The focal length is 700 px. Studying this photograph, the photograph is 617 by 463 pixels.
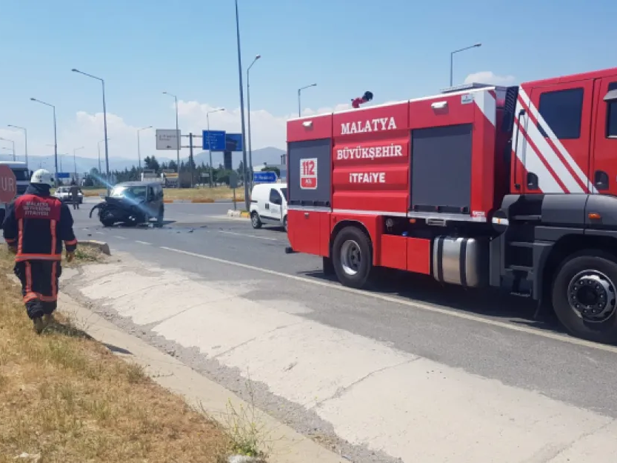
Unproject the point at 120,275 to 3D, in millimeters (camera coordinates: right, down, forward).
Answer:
(-3422, 795, 12706)

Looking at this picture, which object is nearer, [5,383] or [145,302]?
[5,383]

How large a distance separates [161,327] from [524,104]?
5389mm

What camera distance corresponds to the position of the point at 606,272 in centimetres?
734

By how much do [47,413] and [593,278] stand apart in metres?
5.55

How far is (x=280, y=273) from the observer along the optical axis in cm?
1333

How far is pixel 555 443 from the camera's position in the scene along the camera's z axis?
472 centimetres

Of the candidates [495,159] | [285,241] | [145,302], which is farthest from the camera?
[285,241]

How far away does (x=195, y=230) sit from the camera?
88.0 feet

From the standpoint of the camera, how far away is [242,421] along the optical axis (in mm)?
5463

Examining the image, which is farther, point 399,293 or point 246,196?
point 246,196

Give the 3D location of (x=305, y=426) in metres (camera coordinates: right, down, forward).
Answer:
(-0.02, 1.56, 5.61)

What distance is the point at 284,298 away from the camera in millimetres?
10280

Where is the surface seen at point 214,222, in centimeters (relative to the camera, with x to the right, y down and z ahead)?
(-433, -41, 3220)

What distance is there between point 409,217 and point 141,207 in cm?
2034

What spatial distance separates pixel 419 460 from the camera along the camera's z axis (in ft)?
15.8

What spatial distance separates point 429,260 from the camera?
9.79 m

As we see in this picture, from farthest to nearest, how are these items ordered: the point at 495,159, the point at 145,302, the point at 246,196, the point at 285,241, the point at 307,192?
1. the point at 246,196
2. the point at 285,241
3. the point at 307,192
4. the point at 145,302
5. the point at 495,159

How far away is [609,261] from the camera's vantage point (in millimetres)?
7320

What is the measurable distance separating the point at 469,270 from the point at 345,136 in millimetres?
3504

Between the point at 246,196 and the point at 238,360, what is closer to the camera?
the point at 238,360

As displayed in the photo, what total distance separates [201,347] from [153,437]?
11.3 ft

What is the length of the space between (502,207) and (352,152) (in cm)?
333
